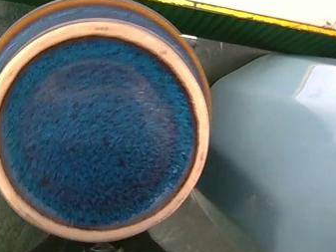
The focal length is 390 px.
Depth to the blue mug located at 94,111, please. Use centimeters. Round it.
9 cm.
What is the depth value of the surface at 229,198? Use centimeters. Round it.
Somewhere near 12 cm.
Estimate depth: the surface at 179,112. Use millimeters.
The camera is 95 mm from the surface at 179,112.
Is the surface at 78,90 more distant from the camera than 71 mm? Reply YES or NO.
YES
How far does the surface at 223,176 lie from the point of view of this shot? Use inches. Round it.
Somewhere near 5 in.
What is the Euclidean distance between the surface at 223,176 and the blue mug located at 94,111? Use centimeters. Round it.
Around 6 cm, point to point.
